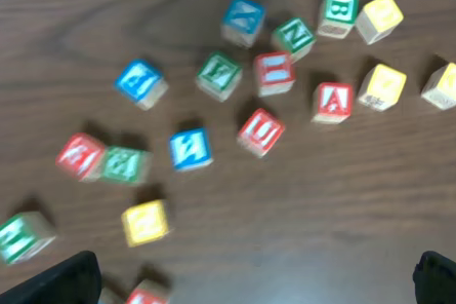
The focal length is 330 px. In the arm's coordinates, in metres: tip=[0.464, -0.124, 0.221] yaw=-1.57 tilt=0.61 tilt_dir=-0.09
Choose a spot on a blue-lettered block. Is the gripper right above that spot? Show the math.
Blue-lettered block: at (192, 147)
Spot straight below the gripper: (237, 223)
Error right in the image ≈ -0.042 m
Error up in the image ≈ 0.067 m
Image right, in the arm's axes = (cos(yaw), sin(yaw)) = (cos(-1.57), sin(-1.57)) = (0.001, -1.000)
Image up, in the arm's axes = (-sin(yaw), cos(yaw)) = (1.000, 0.001)
Move = error right × image right + error up × image up = -0.042 × (0.001, -1.000) + 0.067 × (1.000, 0.001) = (0.067, 0.042) m
Goal = tip + move = (0.464, -0.124) + (0.067, 0.042) = (0.531, -0.082) m
Distance to move = √(0.067² + 0.042²) = 0.079 m
Lined up (within 0.02 m)? 0.079 ≥ 0.02, so no
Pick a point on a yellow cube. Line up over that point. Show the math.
Yellow cube: at (382, 83)
Spot straight below the gripper: (237, 223)
Error right in the image ≈ 0.131 m
Error up in the image ≈ 0.130 m
Image right, in the arm's axes = (cos(yaw), sin(yaw)) = (cos(-1.57), sin(-1.57)) = (0.001, -1.000)
Image up, in the arm's axes = (-sin(yaw), cos(yaw)) = (1.000, 0.001)
Move = error right × image right + error up × image up = 0.131 × (0.001, -1.000) + 0.130 × (1.000, 0.001) = (0.130, -0.131) m
Goal = tip + move = (0.464, -0.124) + (0.130, -0.131) = (0.594, -0.255) m
Distance to move = √(0.130² + (-0.131)²) = 0.185 m
Already lined up (within 0.02 m)? 0.185 ≥ 0.02, so no
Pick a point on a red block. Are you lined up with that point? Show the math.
Red block: at (261, 130)
Spot straight below the gripper: (237, 223)
Error right in the image ≈ 0.019 m
Error up in the image ≈ 0.083 m
Image right, in the arm's axes = (cos(yaw), sin(yaw)) = (cos(-1.57), sin(-1.57)) = (0.001, -1.000)
Image up, in the arm's axes = (-sin(yaw), cos(yaw)) = (1.000, 0.001)
Move = error right × image right + error up × image up = 0.019 × (0.001, -1.000) + 0.083 × (1.000, 0.001) = (0.083, -0.019) m
Goal = tip + move = (0.464, -0.124) + (0.083, -0.019) = (0.547, -0.143) m
Distance to move = √(0.083² + (-0.019)²) = 0.085 m
Lined up (within 0.02 m)? 0.085 ≥ 0.02, so no
